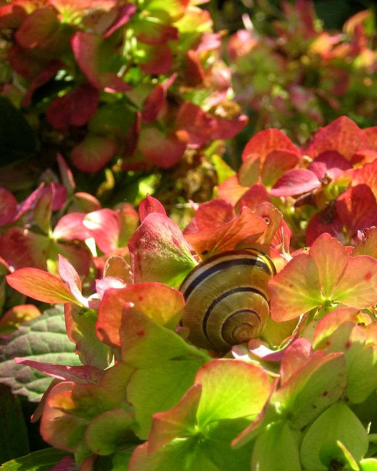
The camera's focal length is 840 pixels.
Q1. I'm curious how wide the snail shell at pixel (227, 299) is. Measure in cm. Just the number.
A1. 2

